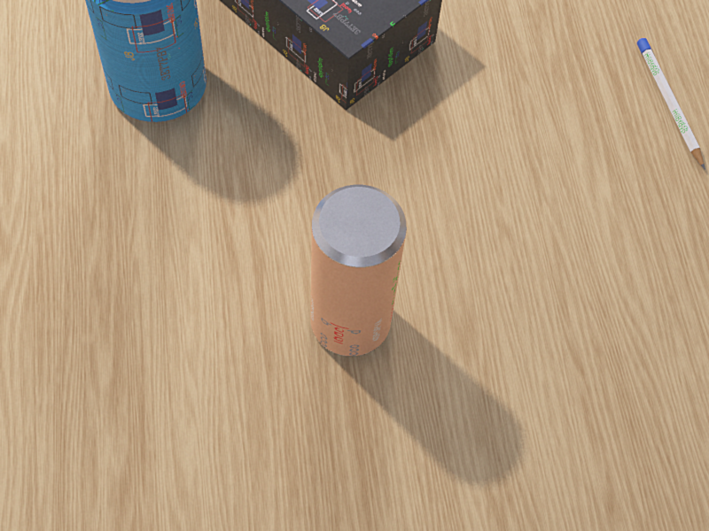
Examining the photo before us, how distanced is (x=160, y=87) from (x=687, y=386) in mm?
406

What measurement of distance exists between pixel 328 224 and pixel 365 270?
1.29 inches

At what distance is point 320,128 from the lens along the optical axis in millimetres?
798

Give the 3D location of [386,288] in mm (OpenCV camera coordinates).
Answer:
(19, 14, 640)

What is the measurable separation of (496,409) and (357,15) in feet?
0.953

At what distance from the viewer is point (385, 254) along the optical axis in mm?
602

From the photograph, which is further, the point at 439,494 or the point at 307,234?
the point at 307,234

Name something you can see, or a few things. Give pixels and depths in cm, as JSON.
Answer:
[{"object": "pencil", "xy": [670, 100], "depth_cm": 81.4}]

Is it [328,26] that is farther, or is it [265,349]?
[328,26]

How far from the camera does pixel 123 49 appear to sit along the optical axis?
717mm

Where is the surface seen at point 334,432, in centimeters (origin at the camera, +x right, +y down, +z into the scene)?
(-1.3, 10.5, 69.2)

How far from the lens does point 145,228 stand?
754 mm

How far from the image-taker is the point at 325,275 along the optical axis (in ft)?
2.050

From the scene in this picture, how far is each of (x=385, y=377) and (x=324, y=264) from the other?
0.415ft

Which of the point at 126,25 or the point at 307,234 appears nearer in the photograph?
the point at 126,25

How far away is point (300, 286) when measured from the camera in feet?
2.422

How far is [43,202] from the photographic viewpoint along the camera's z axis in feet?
2.494

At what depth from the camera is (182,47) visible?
732 millimetres
